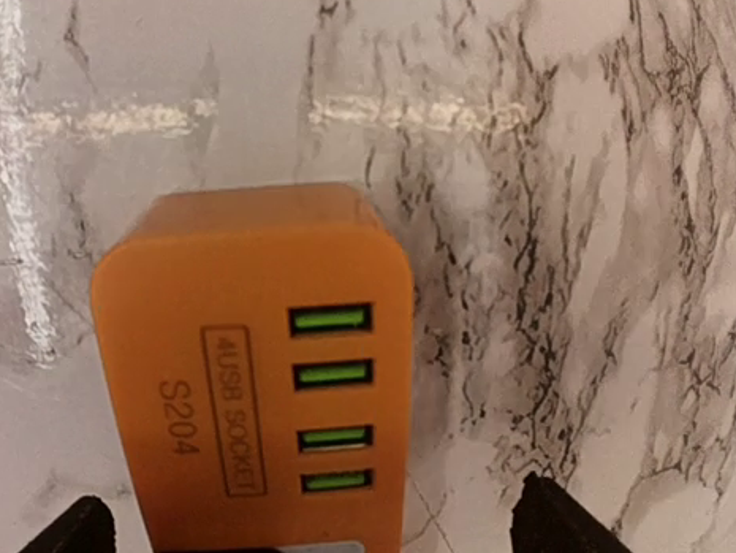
1. Which lateral direction should the orange power strip at pixel (250, 366) be displaced in so that it is horizontally centred in the frame, the camera remaining stationary?
[A] left
[B] right
[B]
2. Which vertical direction in the frame moves the gripper away from the orange power strip at pixel (250, 366)?
[A] up
[B] down
[B]
